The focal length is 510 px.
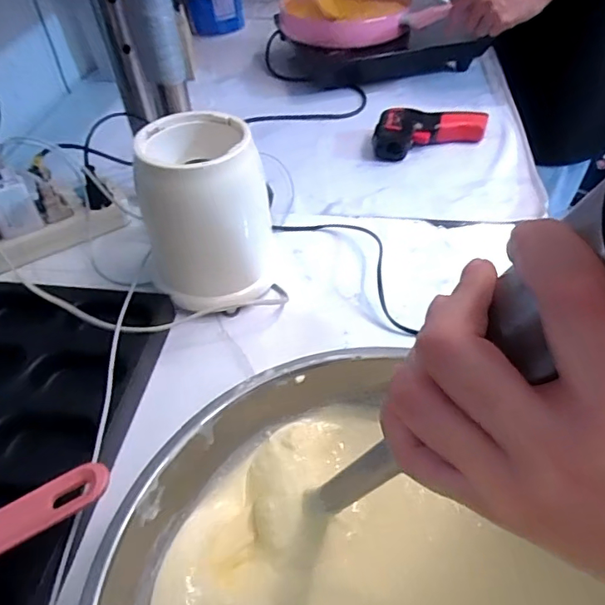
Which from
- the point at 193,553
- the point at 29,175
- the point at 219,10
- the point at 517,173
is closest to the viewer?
the point at 193,553

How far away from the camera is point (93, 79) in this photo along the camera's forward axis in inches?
38.04

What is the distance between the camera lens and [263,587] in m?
0.297

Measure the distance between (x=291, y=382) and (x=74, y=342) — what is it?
246mm

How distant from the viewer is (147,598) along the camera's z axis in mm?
281

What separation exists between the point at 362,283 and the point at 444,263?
104 millimetres

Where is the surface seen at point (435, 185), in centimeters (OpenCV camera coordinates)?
(18.1, -15.9, 69.5)

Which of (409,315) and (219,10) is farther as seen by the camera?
(219,10)

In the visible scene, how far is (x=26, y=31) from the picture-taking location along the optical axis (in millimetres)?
827

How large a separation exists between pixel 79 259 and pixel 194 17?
0.726m

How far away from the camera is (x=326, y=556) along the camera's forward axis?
311mm

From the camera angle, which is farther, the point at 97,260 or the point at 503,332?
the point at 97,260

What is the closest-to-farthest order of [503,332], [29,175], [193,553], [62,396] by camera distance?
[503,332], [193,553], [62,396], [29,175]

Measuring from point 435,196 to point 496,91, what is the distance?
32.6 centimetres

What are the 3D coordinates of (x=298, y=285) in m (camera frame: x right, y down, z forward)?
(-0.004, -0.019, 0.568)

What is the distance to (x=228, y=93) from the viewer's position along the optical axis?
36.19 inches

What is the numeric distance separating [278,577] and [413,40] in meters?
0.849

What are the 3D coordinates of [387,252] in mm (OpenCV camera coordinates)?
(101, -60, 604)

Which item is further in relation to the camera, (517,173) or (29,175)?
(517,173)

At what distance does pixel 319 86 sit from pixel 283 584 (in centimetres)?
82.6

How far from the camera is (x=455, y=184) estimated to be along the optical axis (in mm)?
698

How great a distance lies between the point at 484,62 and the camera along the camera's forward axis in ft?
3.166

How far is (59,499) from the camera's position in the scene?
34.6 cm
